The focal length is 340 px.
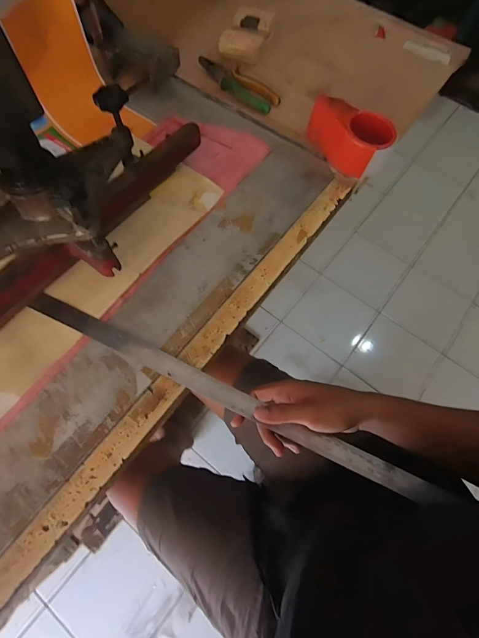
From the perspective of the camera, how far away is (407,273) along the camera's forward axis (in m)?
1.492

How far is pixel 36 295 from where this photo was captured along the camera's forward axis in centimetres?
44.4

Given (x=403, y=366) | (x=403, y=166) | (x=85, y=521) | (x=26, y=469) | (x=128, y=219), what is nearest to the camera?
(x=26, y=469)

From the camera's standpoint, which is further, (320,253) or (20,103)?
(320,253)

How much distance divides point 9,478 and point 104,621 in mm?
1024

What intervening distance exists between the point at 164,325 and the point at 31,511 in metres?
0.245

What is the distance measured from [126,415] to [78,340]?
0.115 meters

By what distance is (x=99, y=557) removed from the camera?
109.8 centimetres

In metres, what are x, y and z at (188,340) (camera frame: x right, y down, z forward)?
(-0.066, 0.028, 0.443)

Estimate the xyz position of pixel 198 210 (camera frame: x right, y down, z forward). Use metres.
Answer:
(-0.062, -0.166, 0.524)

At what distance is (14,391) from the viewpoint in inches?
16.05

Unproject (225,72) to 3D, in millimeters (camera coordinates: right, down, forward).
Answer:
(-25, -453, 630)

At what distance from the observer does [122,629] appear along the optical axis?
1.038m

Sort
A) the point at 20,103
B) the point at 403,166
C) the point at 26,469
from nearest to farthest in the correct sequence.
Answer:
the point at 20,103
the point at 26,469
the point at 403,166

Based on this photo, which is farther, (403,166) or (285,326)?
(403,166)

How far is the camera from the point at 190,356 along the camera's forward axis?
436 mm

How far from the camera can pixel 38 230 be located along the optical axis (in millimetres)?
364

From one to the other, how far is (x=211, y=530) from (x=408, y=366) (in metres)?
1.121

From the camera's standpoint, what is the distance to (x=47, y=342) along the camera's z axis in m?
0.433

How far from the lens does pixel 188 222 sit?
513 millimetres

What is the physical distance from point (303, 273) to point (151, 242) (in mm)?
1092

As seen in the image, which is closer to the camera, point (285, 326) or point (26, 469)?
point (26, 469)

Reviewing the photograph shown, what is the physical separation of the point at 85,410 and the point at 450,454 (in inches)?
17.44
